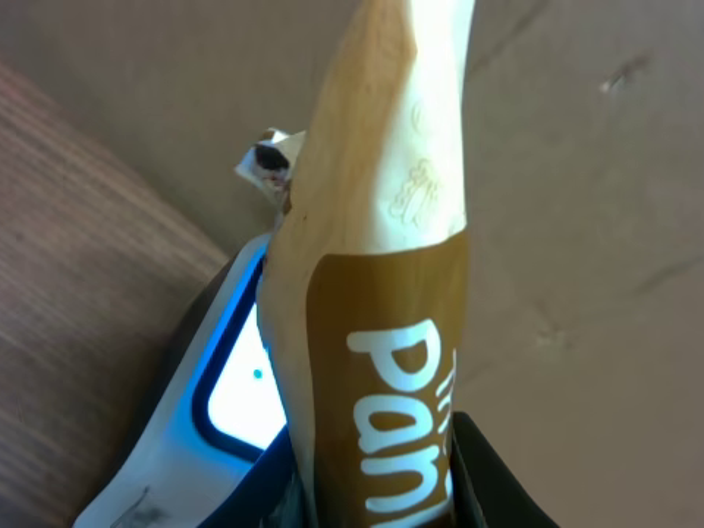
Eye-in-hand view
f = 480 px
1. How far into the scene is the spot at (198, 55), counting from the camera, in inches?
10.0
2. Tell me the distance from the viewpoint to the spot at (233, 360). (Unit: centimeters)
17.6
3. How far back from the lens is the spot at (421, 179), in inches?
2.4
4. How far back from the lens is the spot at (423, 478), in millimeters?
70
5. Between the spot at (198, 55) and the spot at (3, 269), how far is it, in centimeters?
13.7
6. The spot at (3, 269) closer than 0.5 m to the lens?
Yes.
